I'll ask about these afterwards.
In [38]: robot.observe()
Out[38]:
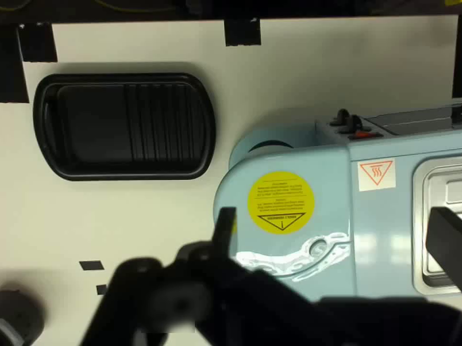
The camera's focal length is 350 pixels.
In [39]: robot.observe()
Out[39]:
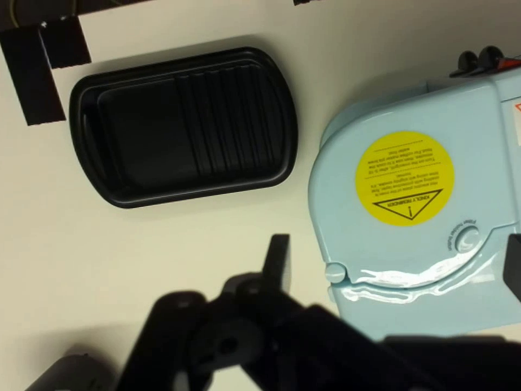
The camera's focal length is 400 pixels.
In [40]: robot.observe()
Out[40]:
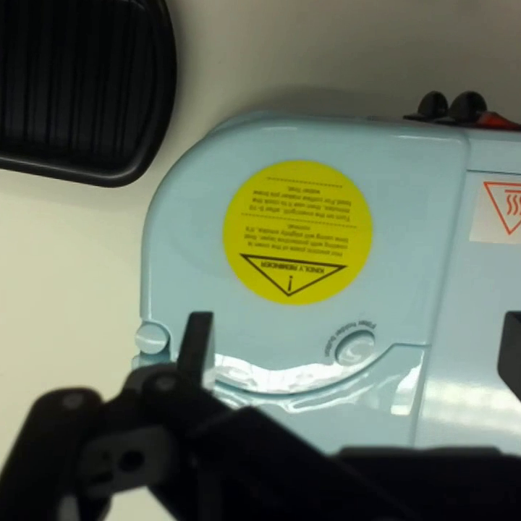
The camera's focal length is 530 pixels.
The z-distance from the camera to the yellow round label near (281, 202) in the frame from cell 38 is 34.4 cm.
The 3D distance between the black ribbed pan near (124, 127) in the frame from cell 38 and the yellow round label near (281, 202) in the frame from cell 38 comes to 31.8 cm.
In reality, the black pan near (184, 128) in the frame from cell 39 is 16.1 cm wide.
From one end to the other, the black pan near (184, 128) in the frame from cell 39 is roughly 26.6 cm.
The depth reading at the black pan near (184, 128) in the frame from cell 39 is 48.3 cm.
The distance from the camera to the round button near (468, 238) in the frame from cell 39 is 27.4 cm.
